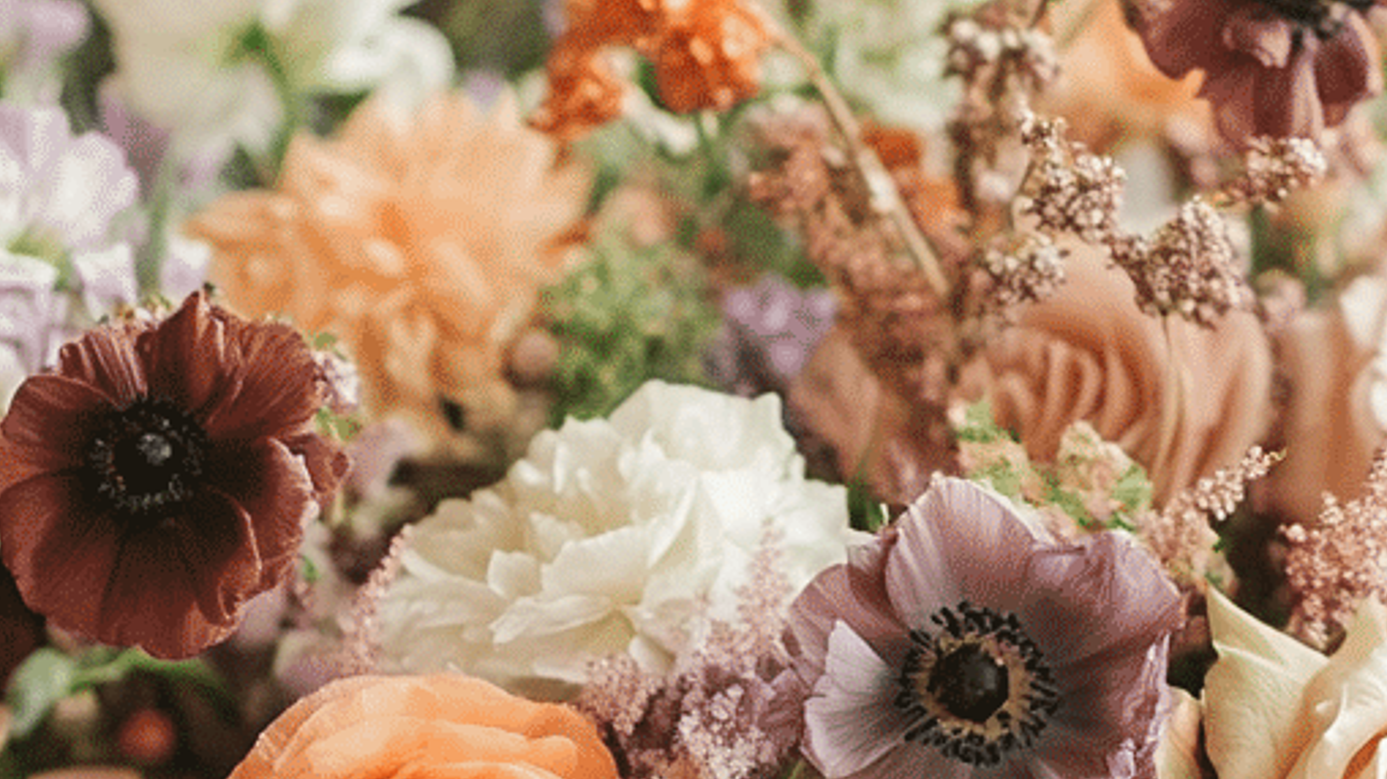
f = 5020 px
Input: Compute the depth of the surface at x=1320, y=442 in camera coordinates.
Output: 89.5cm
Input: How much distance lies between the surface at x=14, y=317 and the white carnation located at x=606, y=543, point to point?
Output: 12.8cm
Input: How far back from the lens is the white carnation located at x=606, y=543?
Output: 82.7cm
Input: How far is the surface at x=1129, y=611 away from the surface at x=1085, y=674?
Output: 1.3cm
